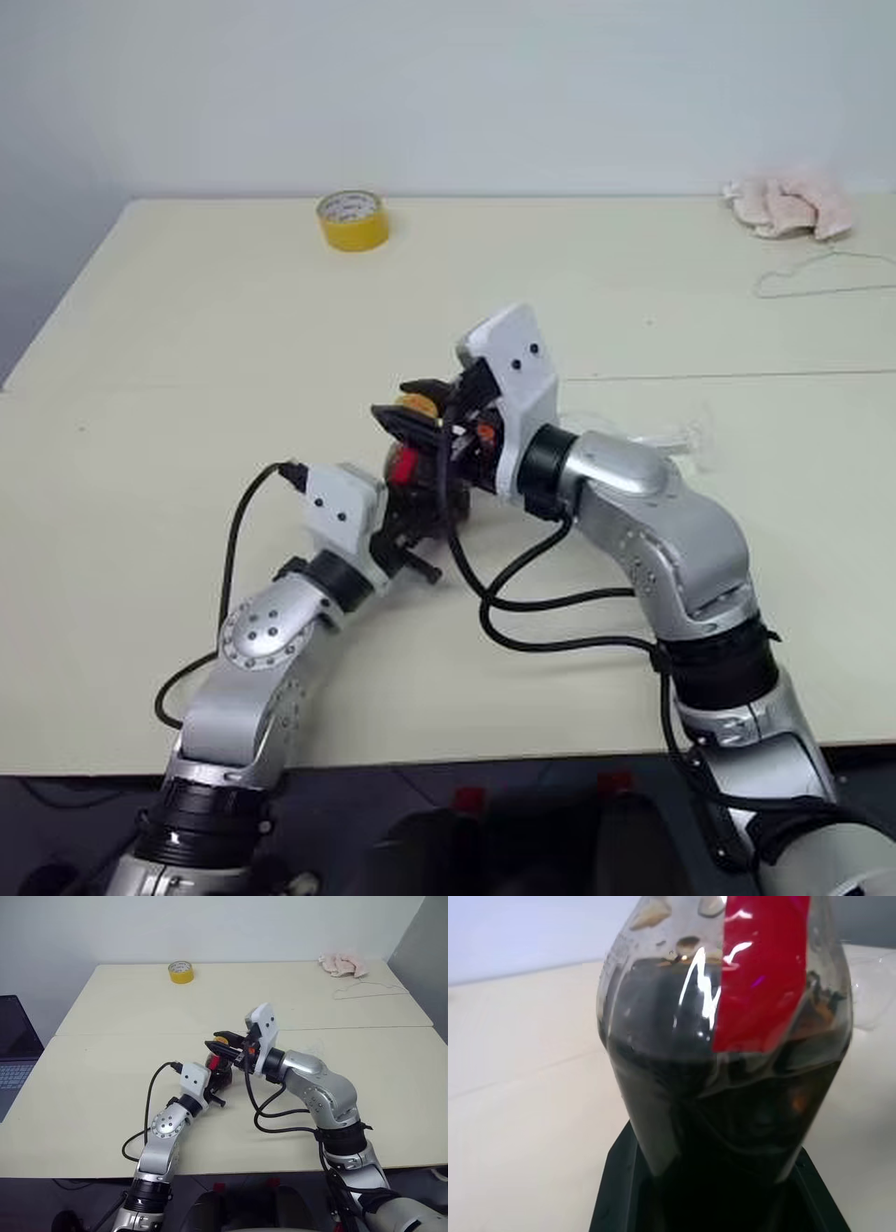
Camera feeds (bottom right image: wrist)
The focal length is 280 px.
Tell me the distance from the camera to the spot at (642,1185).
6.0 cm.

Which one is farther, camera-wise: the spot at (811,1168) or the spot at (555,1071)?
The spot at (555,1071).

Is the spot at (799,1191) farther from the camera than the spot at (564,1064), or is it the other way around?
The spot at (564,1064).

